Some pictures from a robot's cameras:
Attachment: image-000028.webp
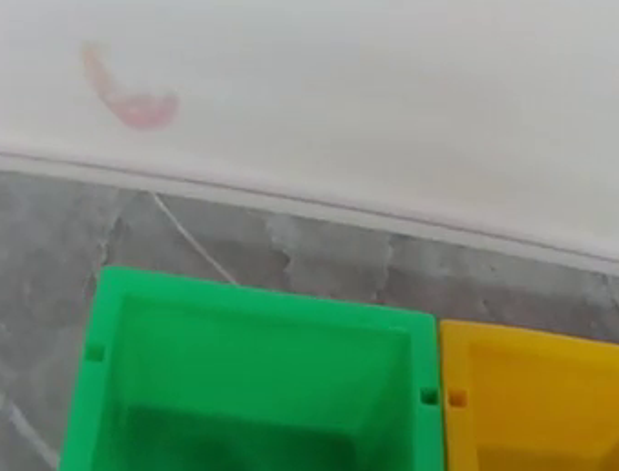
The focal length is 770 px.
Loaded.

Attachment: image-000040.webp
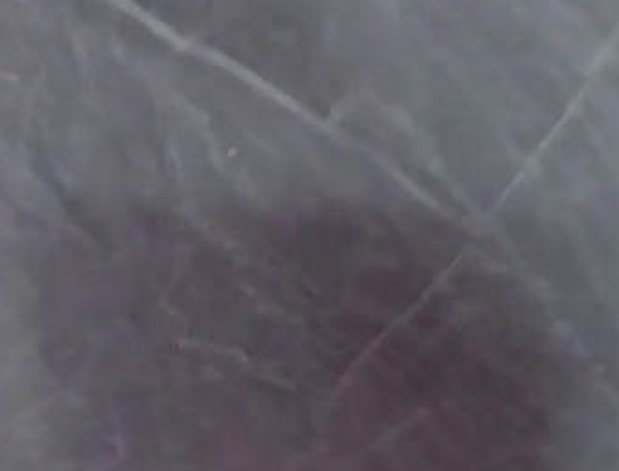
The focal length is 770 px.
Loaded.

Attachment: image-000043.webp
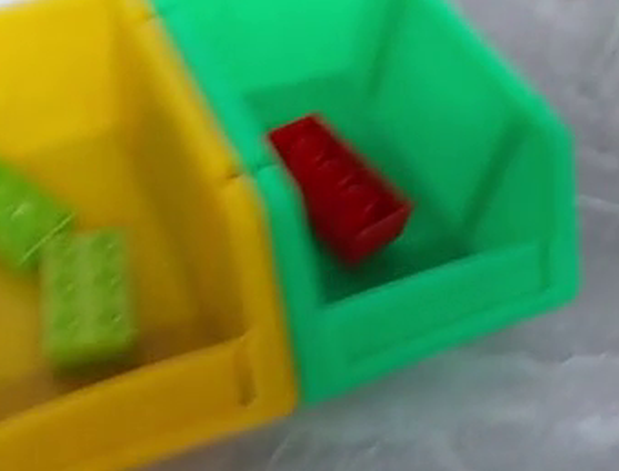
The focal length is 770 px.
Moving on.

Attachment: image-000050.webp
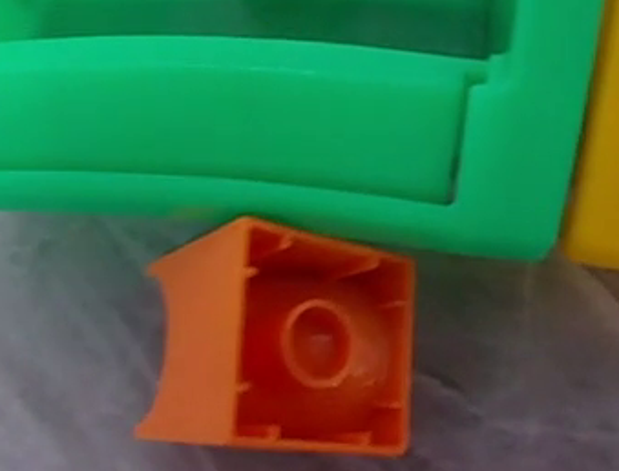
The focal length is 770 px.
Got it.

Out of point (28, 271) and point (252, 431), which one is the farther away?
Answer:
point (28, 271)
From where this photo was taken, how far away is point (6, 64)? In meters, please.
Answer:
0.107 m
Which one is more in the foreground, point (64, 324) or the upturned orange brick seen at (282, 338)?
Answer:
the upturned orange brick seen at (282, 338)
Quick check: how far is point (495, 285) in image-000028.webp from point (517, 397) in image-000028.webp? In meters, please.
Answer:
0.109 m
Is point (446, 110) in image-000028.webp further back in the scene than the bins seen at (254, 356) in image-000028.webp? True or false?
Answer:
true
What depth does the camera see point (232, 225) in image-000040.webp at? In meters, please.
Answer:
0.114 m
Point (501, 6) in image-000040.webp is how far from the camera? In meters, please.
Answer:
0.111 m
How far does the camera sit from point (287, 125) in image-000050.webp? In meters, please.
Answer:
0.104 m
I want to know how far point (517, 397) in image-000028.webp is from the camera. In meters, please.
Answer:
0.293 m
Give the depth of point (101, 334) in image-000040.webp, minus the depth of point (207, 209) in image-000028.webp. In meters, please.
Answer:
-0.275 m
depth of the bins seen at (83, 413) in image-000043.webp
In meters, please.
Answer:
0.214 m
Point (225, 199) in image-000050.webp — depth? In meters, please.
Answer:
0.110 m
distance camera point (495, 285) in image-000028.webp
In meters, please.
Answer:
0.395 m
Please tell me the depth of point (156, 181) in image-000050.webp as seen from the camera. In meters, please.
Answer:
0.111 m
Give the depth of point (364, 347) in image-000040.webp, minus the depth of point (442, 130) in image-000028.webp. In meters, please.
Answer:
-0.280 m
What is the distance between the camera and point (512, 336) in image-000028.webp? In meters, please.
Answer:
0.274 m
